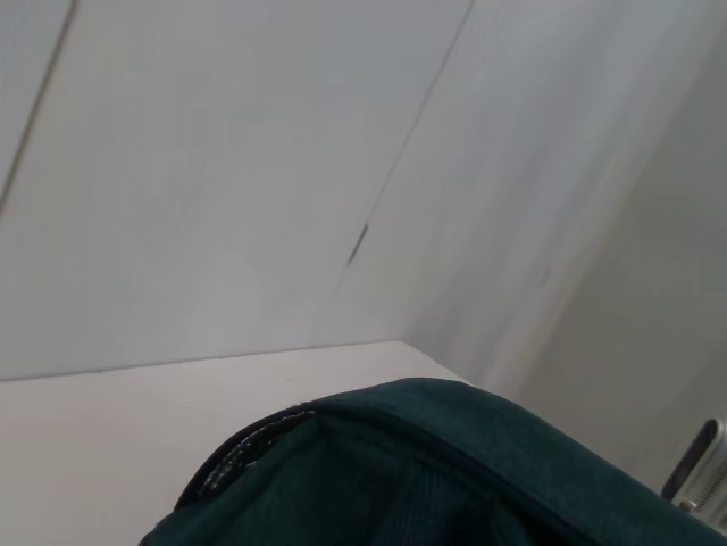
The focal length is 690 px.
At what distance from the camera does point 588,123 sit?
3.438 ft

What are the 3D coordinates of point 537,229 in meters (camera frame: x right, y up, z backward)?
(0.289, 0.075, -1.104)

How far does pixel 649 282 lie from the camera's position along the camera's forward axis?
4.936ft

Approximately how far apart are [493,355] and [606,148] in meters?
0.41

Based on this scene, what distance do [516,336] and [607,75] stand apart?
1.695ft

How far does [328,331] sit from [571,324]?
3.301 feet

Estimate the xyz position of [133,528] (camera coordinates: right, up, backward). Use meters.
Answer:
(-0.111, -0.126, -0.349)

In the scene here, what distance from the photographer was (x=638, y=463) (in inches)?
59.31

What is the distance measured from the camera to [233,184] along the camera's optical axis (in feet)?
1.61

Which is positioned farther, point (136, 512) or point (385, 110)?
point (385, 110)

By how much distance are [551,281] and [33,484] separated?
44.35 inches

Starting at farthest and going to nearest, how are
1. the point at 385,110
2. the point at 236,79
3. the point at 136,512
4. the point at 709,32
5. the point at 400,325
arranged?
the point at 709,32, the point at 400,325, the point at 385,110, the point at 236,79, the point at 136,512

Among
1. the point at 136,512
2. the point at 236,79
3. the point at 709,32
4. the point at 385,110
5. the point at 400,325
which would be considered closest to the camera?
the point at 136,512

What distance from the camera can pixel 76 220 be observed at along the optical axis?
1.312ft

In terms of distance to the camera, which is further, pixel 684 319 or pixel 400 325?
pixel 684 319

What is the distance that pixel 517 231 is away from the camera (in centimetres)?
102.6

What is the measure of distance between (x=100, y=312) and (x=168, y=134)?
0.407 ft

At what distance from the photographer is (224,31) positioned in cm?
41.8

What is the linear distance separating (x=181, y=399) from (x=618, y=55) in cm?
82.0

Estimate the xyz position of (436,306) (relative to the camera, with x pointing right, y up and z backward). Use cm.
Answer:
(10.7, -4.1, -91.8)

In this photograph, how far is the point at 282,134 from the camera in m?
0.51

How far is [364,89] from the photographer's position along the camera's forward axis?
55.8cm
